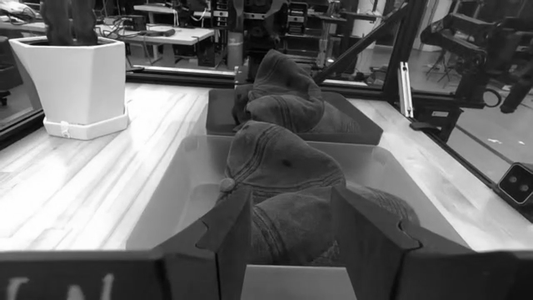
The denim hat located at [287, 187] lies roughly 14.2 centimetres from the fingertips.
